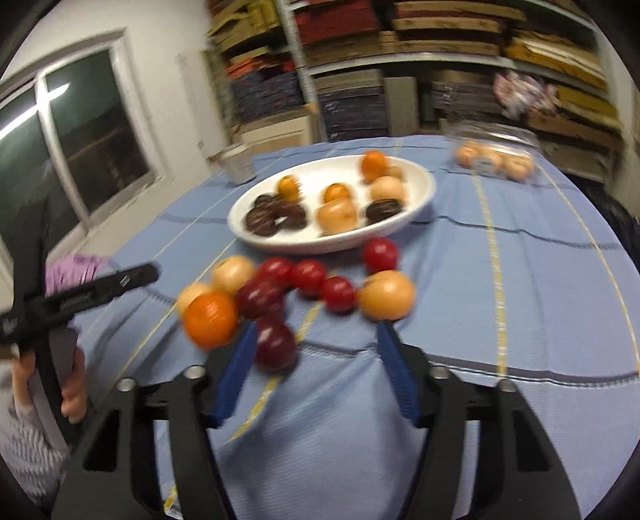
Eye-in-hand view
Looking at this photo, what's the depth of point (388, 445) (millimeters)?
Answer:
Estimated at 104 millimeters.
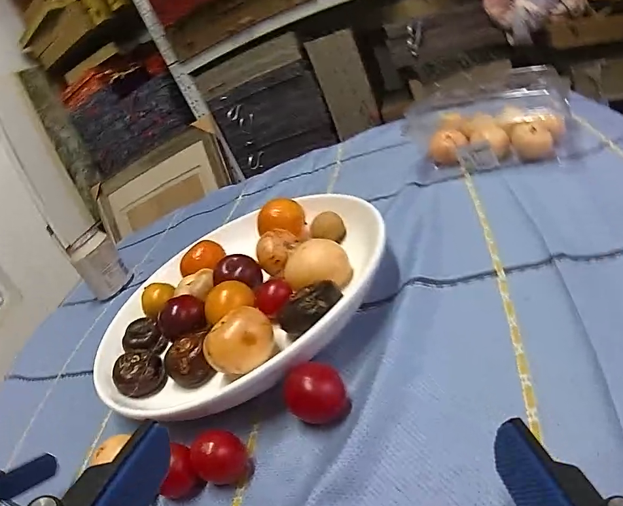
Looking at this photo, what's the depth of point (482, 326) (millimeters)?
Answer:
Estimated at 208 millimeters.
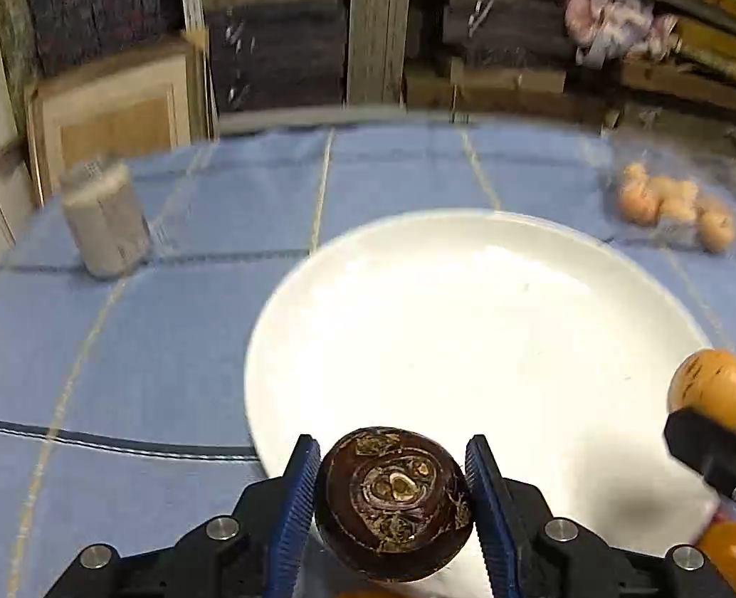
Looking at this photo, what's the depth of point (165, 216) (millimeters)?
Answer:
Estimated at 386 millimeters.
